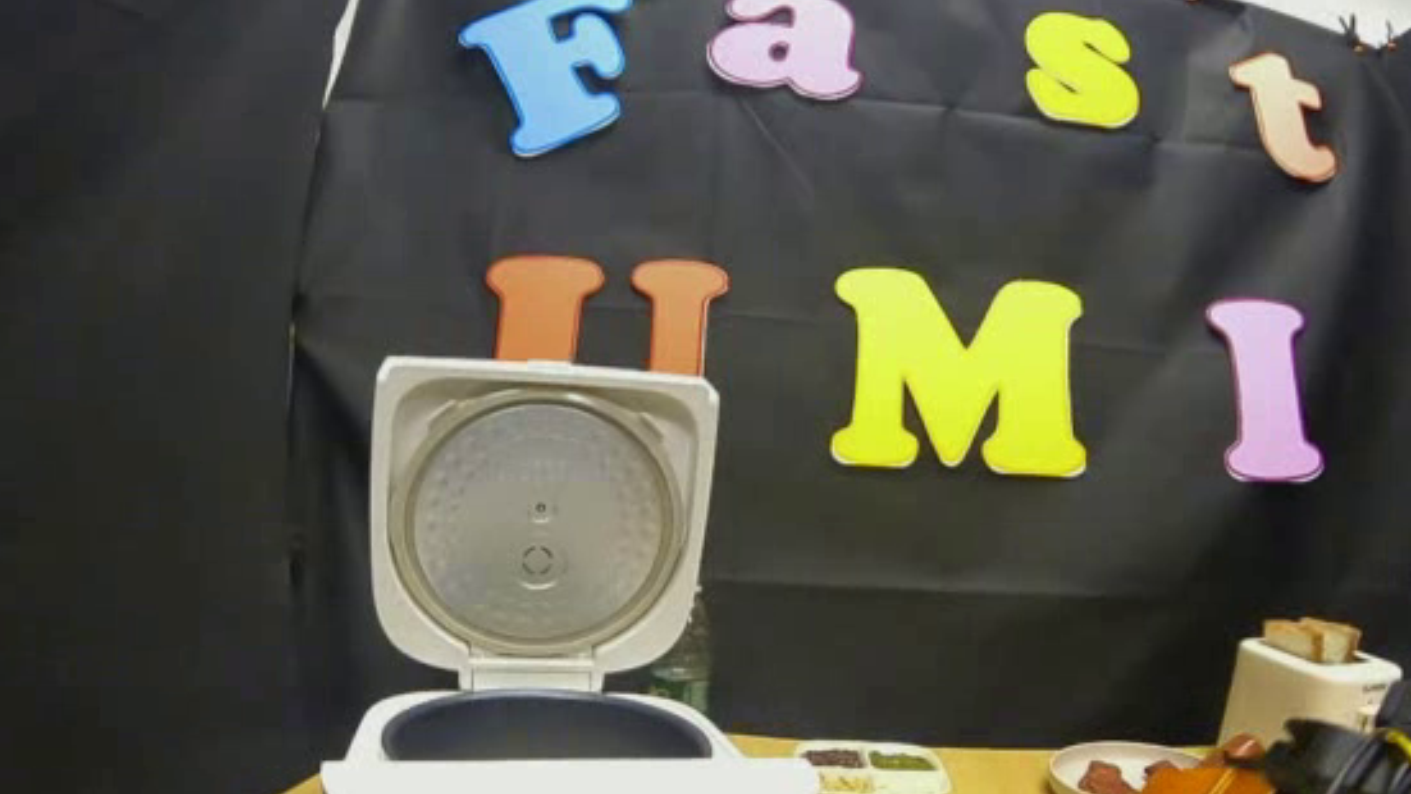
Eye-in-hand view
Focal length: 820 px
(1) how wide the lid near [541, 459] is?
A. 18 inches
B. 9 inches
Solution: B.
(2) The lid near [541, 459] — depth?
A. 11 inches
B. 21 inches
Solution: B.
